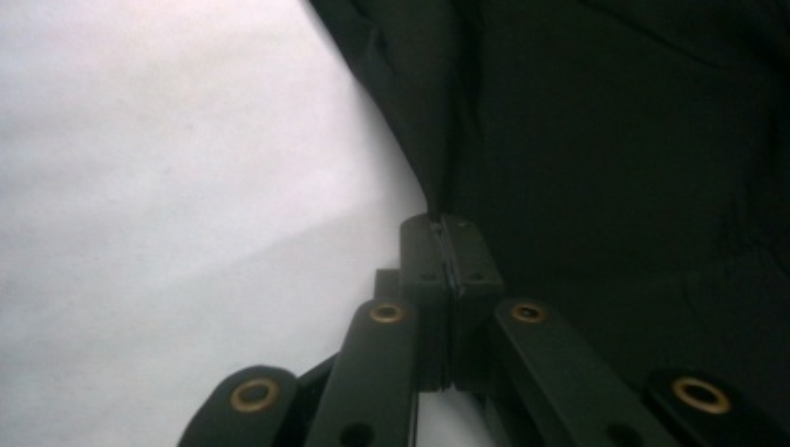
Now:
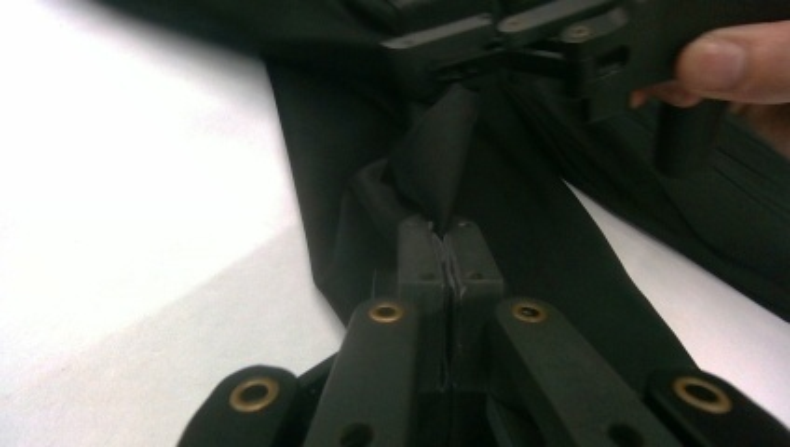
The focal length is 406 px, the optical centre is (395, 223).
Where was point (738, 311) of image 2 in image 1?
out of view
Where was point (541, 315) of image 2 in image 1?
on the gripper
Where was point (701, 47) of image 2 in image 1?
out of view
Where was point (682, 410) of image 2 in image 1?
on the gripper
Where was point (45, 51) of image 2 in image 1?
out of view
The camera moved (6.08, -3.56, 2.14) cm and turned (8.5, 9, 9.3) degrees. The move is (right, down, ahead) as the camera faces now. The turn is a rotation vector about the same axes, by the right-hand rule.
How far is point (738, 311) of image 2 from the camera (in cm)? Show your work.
Match in image 1: out of view, so can't triangulate
Depth by eye: about 20.0 cm
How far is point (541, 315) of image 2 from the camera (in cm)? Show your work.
Match in image 1: it moves with the camera, so can't triangulate
Depth by eye: about 7.0 cm
